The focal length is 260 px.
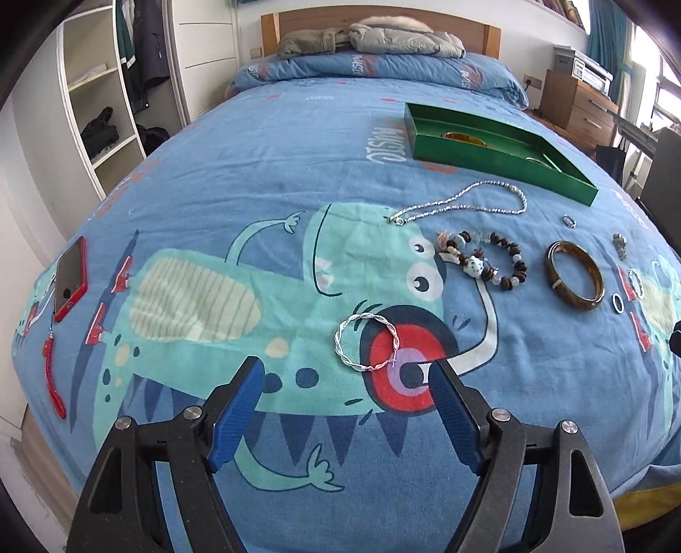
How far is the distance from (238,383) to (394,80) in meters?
1.262

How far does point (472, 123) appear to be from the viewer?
0.390 m

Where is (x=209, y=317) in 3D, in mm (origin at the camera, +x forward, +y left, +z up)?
(169, 98, -20)

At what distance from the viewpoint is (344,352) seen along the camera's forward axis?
0.153 m

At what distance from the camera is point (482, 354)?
5.82 inches

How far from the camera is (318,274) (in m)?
0.186

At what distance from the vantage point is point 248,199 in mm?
246

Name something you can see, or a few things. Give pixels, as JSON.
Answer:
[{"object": "silver chain necklace", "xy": [464, 204]}, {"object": "red-cased phone", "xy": [70, 279]}, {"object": "brown-and-white beaded bracelet", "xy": [490, 260]}]

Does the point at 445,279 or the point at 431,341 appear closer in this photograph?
the point at 431,341

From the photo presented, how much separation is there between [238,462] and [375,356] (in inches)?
4.03

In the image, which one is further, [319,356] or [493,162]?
[493,162]

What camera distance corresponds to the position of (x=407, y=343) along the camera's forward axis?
15.6cm

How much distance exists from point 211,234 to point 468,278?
8.86 inches

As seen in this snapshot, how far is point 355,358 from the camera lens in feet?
0.494

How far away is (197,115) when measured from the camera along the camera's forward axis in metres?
1.026

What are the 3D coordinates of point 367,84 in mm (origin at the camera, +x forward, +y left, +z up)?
(750, -76, 765)

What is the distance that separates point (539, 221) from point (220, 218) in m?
0.330

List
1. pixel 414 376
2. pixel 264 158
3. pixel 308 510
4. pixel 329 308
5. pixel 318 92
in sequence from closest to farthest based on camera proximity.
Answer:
pixel 308 510, pixel 414 376, pixel 329 308, pixel 264 158, pixel 318 92
